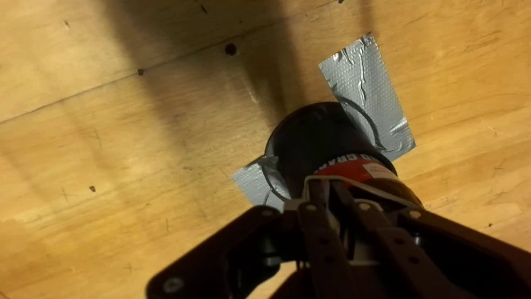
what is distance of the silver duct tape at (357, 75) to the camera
25.5 centimeters
